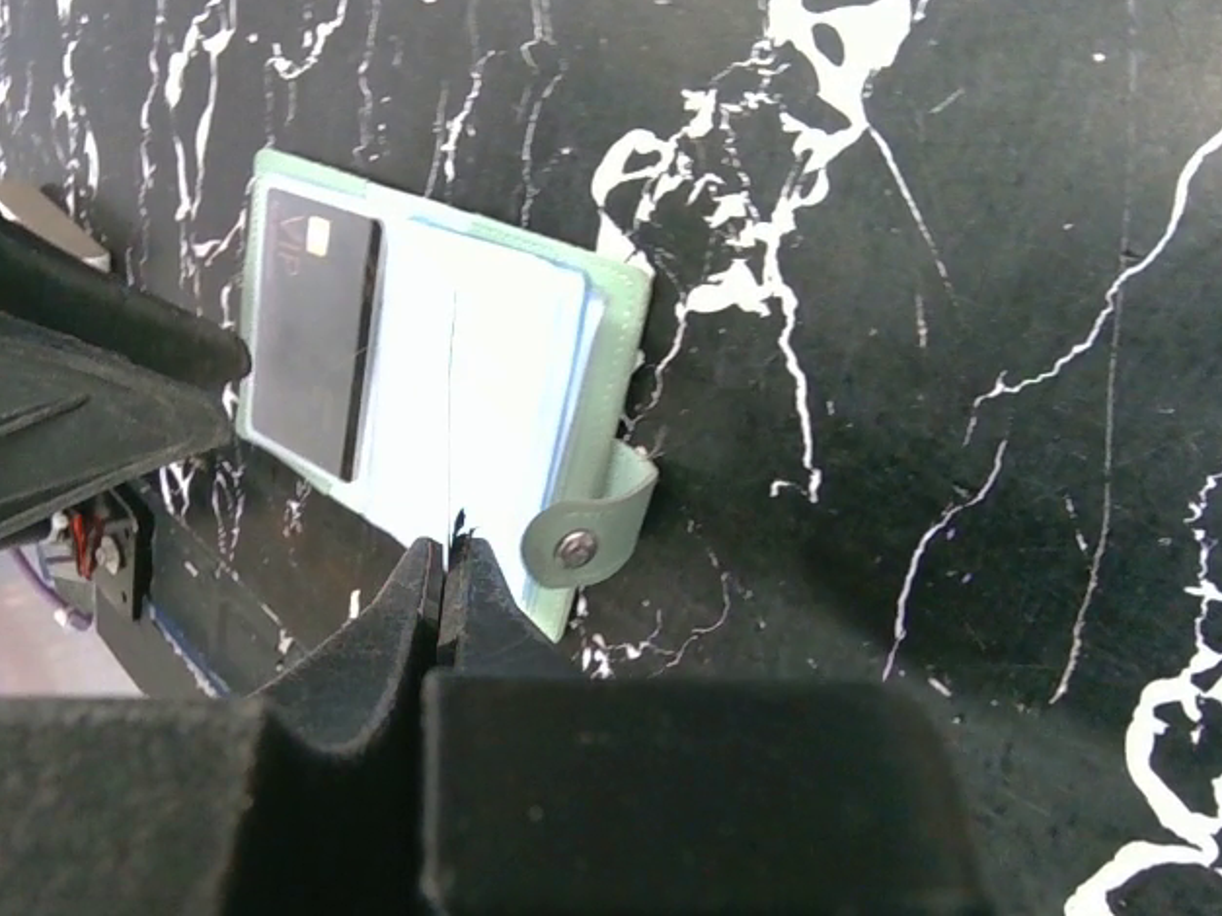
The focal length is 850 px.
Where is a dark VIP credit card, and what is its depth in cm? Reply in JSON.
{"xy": [322, 242], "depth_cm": 25.7}
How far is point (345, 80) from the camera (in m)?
0.255
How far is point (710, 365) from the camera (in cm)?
18.7
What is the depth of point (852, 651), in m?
0.176
